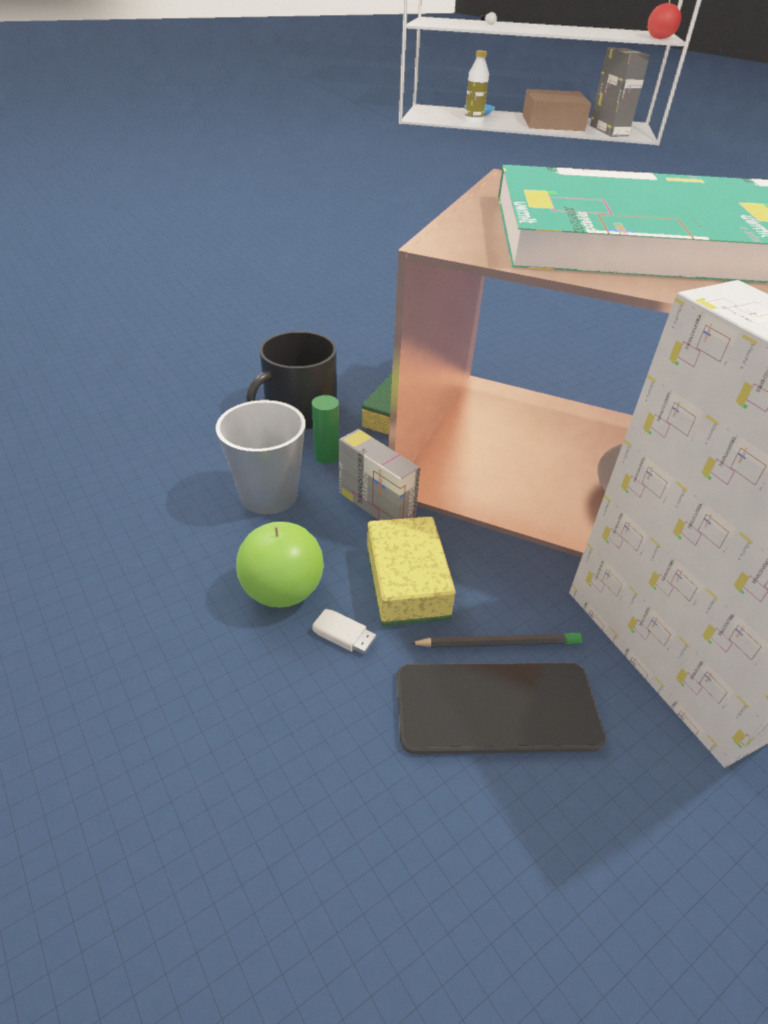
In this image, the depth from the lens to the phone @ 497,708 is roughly 47.1cm.
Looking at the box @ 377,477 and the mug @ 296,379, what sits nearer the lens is the box.
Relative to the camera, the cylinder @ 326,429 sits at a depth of 66.3cm.
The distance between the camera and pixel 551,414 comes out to 77.0cm.
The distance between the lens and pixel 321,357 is 76.1cm.
